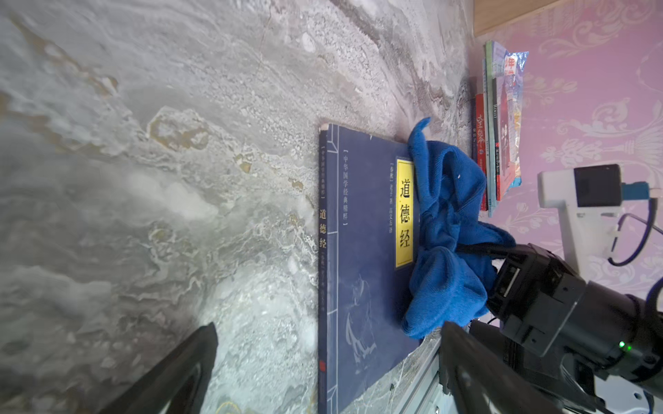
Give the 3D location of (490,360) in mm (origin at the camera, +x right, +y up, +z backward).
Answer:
(49, -45, -70)

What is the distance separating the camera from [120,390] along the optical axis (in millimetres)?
84

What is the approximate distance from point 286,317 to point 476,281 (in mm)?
167

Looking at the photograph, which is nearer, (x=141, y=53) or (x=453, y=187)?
(x=141, y=53)

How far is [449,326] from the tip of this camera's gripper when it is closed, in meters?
0.047

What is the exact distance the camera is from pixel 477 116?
0.426 meters

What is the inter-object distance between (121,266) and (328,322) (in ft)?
0.381

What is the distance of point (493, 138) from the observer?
40.0cm

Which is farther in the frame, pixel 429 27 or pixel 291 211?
pixel 429 27

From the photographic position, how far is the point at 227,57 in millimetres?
108

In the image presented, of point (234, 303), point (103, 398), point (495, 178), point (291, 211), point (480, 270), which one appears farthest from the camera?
point (495, 178)

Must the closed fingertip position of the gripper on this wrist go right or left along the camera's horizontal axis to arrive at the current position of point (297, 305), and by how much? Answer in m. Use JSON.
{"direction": "left", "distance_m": 0.020}

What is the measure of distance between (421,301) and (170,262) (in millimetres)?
182

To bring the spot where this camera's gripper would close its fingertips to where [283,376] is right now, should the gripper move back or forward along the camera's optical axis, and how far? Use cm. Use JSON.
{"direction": "forward", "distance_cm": 4.1}

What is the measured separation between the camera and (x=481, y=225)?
0.236 meters

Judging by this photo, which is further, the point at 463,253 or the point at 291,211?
the point at 463,253

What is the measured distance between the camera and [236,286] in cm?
11.4

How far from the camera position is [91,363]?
3.07 inches

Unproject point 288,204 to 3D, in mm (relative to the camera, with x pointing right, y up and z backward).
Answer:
(-23, 0, -136)

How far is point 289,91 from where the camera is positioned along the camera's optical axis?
13.4cm

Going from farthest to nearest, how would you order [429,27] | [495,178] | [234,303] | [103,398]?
[495,178], [429,27], [234,303], [103,398]

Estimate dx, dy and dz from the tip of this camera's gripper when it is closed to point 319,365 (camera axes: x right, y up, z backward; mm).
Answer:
(-7, -52, -61)

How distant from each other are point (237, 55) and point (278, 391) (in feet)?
0.557

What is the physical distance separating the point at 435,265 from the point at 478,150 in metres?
0.336

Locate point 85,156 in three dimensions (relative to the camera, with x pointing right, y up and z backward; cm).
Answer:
(-8.0, 1.5, -7.6)

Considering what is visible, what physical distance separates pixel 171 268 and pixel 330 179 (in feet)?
0.316

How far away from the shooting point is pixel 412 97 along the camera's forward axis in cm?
25.3
